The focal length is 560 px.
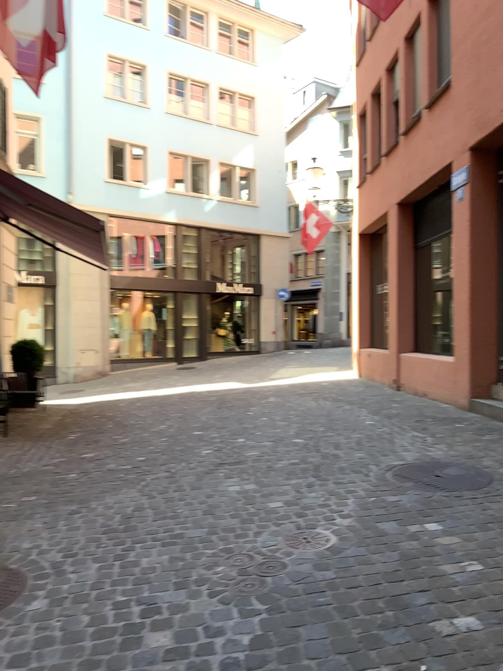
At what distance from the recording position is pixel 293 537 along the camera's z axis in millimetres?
3029

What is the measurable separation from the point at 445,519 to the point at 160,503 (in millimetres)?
1792

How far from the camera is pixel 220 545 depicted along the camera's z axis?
9.77 ft

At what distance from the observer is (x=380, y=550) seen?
110 inches

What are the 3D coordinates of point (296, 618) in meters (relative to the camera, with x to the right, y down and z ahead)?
(0.17, 1.13, 2.22)

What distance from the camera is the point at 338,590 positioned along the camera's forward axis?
243 cm

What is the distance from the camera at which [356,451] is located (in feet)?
15.7

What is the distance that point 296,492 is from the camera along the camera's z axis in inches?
149

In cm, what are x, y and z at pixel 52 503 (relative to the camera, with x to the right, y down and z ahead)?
(-138, 117, 388)

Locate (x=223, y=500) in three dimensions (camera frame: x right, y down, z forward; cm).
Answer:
(-20, 110, 370)

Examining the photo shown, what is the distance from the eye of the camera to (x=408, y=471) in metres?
4.12

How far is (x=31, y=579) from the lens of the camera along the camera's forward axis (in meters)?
2.70

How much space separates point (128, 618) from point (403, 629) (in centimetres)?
110

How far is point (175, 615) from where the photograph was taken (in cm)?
230
